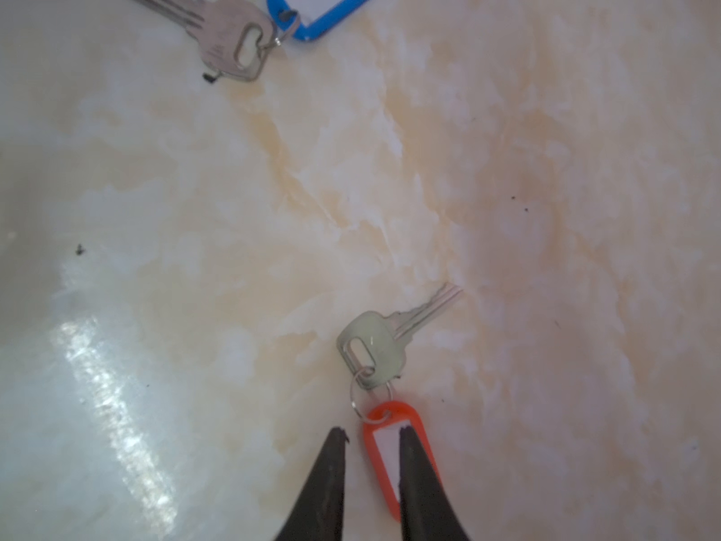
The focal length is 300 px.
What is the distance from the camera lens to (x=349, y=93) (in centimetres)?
11.5

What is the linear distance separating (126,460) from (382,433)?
83mm

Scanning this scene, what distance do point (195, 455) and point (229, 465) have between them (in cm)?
1.1

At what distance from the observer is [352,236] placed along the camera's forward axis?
0.374ft

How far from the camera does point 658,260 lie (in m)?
0.14

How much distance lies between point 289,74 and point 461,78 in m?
0.07

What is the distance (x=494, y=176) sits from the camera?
126mm

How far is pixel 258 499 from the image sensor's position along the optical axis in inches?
4.21

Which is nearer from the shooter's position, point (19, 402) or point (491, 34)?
point (19, 402)

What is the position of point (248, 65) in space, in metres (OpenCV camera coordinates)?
(-0.038, -0.067, 0.107)

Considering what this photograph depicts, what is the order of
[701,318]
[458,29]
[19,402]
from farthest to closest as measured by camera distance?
[701,318] → [458,29] → [19,402]

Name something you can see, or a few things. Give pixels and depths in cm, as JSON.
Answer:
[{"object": "orange-red tag", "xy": [411, 411], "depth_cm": 11.4}, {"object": "keys", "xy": [374, 344], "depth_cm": 11.5}]

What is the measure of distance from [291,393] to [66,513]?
0.07 metres

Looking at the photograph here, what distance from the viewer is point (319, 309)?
0.366ft

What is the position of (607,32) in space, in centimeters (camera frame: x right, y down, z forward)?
(11.6, -10.4, 13.8)

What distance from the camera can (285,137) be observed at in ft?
0.36

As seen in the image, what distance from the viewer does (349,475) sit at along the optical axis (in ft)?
0.37

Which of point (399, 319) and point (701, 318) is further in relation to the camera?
point (701, 318)
